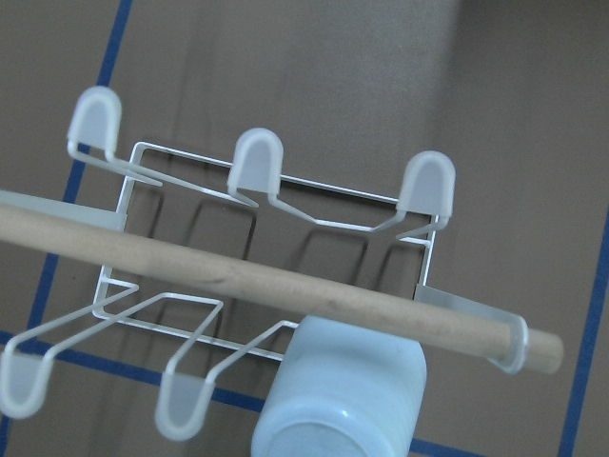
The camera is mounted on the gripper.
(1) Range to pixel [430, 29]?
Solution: Around 0.336m.
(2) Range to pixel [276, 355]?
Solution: Around 0.315m.
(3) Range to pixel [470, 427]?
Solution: Around 0.314m.
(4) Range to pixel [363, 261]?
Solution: Around 0.324m.
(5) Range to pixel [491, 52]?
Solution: Around 0.333m.
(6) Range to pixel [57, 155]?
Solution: Around 0.339m.
